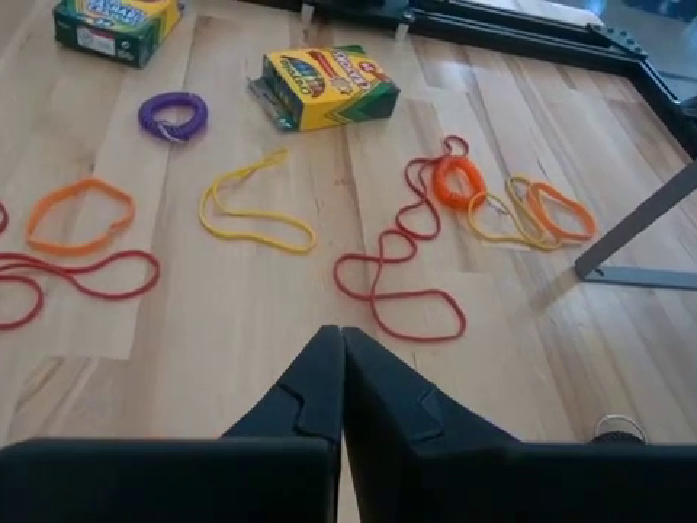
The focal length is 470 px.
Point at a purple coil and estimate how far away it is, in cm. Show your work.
Pixel: (169, 131)
Endpoints: (138, 116), (206, 116)
Apparent size = 206 - 138 = 68 px
Physical size ≈ 5.0 cm
Distance from the camera = focal length × physical size / apparent size = 470 × 5.0 / 68 = 34.6 cm
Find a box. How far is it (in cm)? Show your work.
Pixel: (118, 29)
Endpoints: (55, 34), (167, 34)
Apparent size = 167 - 55 = 112 px
Physical size ≈ 9.0 cm
Distance from the camera = focal length × physical size / apparent size = 470 × 9.0 / 112 = 37.8 cm
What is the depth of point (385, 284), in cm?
30.8
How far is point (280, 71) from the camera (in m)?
0.38
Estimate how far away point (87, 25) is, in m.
0.37
